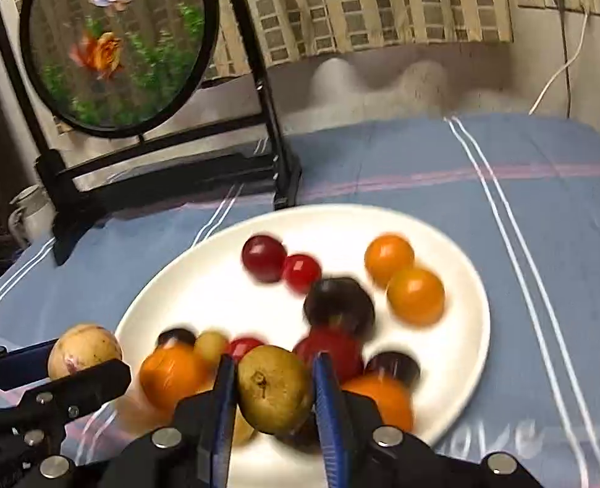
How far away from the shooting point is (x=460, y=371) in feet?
0.603

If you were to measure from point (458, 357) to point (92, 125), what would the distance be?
1.625 ft

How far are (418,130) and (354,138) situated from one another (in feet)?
0.302

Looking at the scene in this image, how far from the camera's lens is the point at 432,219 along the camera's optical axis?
328 mm

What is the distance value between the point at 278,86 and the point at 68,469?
3.568ft

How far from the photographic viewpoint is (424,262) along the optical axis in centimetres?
26.6

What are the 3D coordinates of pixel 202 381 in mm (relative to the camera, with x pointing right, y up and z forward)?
(-56, -80, 207)

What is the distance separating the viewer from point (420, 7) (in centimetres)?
69.3

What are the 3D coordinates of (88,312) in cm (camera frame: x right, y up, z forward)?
(-21.5, -6.8, 34.0)

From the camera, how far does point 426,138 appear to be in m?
0.471

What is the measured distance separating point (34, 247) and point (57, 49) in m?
0.323

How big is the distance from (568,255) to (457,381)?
0.517 ft

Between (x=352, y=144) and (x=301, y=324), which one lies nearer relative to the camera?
(x=301, y=324)

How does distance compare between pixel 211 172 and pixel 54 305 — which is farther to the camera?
pixel 211 172

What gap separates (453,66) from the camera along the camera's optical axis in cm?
88.4

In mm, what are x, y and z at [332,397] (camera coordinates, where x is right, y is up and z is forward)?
(9, -41, 95)

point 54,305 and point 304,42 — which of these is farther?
point 304,42

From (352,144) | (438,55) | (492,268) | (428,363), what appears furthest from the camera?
(438,55)

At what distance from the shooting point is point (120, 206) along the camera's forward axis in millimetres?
497

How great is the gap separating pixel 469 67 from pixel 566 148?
0.624 meters

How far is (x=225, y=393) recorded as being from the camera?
0.315 feet

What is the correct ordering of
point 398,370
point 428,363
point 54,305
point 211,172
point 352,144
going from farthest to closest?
point 352,144 → point 211,172 → point 54,305 → point 428,363 → point 398,370

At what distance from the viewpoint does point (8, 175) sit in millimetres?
1222
